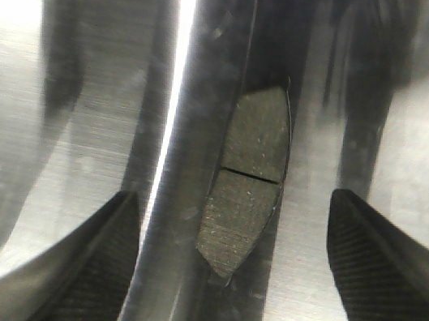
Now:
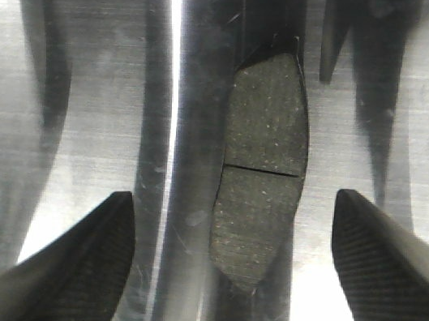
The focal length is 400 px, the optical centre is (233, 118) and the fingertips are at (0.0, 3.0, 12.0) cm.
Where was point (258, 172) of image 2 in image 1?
[246, 176]
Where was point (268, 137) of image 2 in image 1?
[258, 149]
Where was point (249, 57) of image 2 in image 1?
[250, 87]
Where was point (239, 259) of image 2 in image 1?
[220, 248]
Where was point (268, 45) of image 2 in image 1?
[266, 80]
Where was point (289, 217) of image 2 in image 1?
[265, 216]
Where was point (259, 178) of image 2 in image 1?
[246, 181]
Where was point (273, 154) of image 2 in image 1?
[260, 162]
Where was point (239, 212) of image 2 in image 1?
[226, 207]
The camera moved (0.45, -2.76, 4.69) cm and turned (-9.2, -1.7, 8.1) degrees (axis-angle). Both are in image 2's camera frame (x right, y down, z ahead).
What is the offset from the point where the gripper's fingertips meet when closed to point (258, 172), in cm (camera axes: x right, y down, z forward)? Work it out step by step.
In image 1: (246, 176)
Lens distortion: small
With the camera's turn undone = (246, 176) rotated by (9.2, 1.7, -8.1) degrees = (261, 108)
Parallax in y = 108 - 172 = -64 px
Pixels from centre = 108 - 118 = -10 px
Depth = (focal length * move down - pixels from centre * move ahead) / parallax = (400 * (-2.76) - (-10) * 4.69) / (-64) = (-1104 - (-46.9)) / (-64) = -1057.1 / (-64) = 16.5 cm
Right of the camera = (x - centre x) * depth / focal length = (258 - 233) * 16.5 / 400 = 1.0 cm
Down from the camera = (y - centre y) * depth / focal length = (172 - 118) * 16.5 / 400 = 2.2 cm
Offset = (right, down, depth) - fingertips = (1.0, 2.2, 16.5) - (0.0, 3.0, 12.0) = (1.0, -0.8, 4.5) cm
Is that point where the fingertips would close? no
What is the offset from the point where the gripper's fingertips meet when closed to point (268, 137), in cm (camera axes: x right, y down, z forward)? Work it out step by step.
In image 1: (258, 149)
Lens distortion: small
With the camera's turn undone = (258, 149) rotated by (9.2, 1.7, -8.1) degrees = (270, 80)
Parallax in y = 80 - 137 = -57 px
Pixels from centre = 80 - 118 = -38 px
Depth = (focal length * move down - pixels from centre * move ahead) / parallax = (400 * (-2.76) - (-38) * 4.69) / (-57) = (-1104 - (-178.22)) / (-57) = -925.78 / (-57) = 16.2 cm
Right of the camera = (x - centre x) * depth / focal length = (268 - 233) * 16.2 / 400 = 1.4 cm
Down from the camera = (y - centre y) * depth / focal length = (137 - 118) * 16.2 / 400 = 0.8 cm
Offset = (right, down, depth) - fingertips = (1.4, 0.8, 16.2) - (0.0, 3.0, 12.0) = (1.4, -2.2, 4.2) cm
Is that point where the fingertips would close? no
